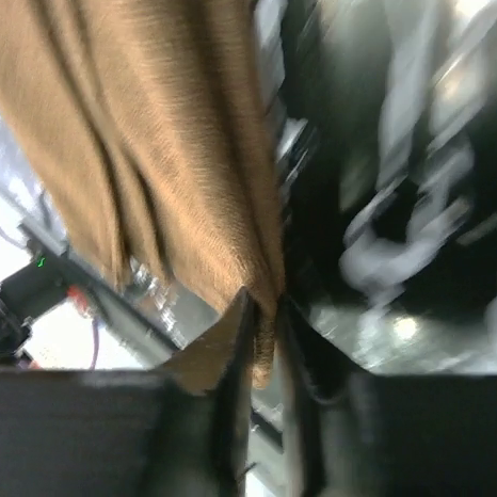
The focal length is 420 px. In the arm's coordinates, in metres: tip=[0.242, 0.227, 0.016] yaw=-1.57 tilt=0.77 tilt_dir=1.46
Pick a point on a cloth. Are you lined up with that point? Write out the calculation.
Cloth: pixel (122, 85)
Where the gripper would land, going straight down: (279, 288)
Offset right in the picture ≈ -0.061 m
Offset up in the picture ≈ 0.060 m
Picture right, in the arm's axes = (cos(yaw), sin(yaw)) = (cos(-1.57), sin(-1.57)) = (0.001, -1.000)
Picture up, in the arm's axes = (-sin(yaw), cos(yaw)) = (1.000, 0.001)
Move = offset right × picture right + offset up × picture up = -0.061 × (0.001, -1.000) + 0.060 × (1.000, 0.001) = (0.060, 0.061) m
Goal = tip + move = (0.242, 0.227) + (0.060, 0.061) = (0.302, 0.288) m
Length of the move = √(0.060² + 0.061²) = 0.086 m
Lined up (within 0.02 m)? 0.086 ≥ 0.02, so no
